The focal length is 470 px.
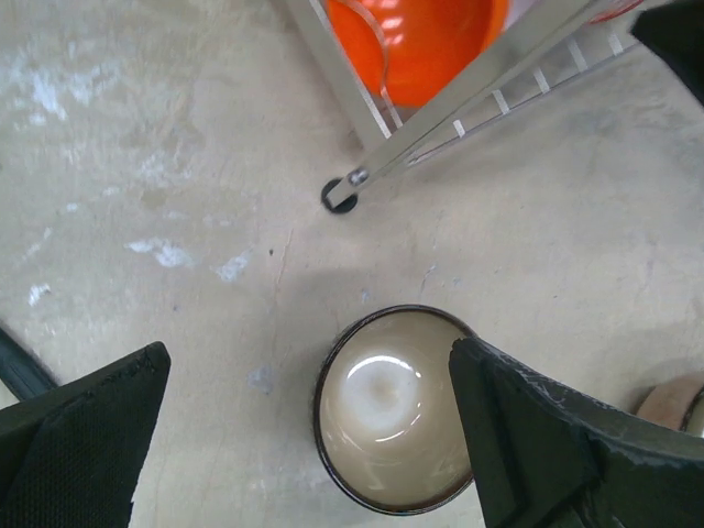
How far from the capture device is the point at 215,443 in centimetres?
27.6

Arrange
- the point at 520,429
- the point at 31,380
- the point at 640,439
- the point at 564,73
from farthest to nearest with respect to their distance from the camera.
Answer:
the point at 564,73 > the point at 31,380 > the point at 520,429 > the point at 640,439

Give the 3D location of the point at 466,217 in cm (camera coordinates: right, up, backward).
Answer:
(8.3, 3.4, -34.6)

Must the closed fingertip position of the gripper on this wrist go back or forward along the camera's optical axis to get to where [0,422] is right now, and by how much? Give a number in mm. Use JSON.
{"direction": "back", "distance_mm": 65}

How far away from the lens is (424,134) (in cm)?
19.3

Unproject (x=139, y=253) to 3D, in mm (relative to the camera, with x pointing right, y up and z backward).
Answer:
(-124, 6, -272)

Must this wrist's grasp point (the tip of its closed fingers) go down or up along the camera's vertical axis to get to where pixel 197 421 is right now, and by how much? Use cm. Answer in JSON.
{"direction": "down", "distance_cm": 6.6}

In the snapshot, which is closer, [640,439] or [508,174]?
[640,439]

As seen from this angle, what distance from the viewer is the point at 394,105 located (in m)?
0.271

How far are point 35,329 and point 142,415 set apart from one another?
172 mm

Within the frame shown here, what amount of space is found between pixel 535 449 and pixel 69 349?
0.822ft

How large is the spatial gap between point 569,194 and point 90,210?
1.124 feet

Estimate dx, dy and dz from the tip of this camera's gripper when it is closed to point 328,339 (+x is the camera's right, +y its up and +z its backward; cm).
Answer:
(-0.5, -2.2, -15.7)

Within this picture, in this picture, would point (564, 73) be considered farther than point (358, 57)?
Yes

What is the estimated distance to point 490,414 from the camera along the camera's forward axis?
0.408ft

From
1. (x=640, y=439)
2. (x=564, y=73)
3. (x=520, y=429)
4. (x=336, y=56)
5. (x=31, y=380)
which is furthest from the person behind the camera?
(x=564, y=73)

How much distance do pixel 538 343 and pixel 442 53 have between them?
21.8 centimetres

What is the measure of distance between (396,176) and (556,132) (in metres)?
0.148

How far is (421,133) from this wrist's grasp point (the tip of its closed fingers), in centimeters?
9.9

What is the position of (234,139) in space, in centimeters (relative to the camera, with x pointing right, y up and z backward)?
(-7.4, 7.8, -29.6)

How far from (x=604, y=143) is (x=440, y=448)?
285 mm

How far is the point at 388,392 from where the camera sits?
31.4cm

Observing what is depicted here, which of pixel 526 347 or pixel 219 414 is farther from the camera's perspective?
pixel 526 347

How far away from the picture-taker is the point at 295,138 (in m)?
0.309

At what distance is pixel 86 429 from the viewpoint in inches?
3.81

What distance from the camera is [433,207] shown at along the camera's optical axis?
1.109 ft

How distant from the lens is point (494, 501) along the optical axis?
0.122 meters
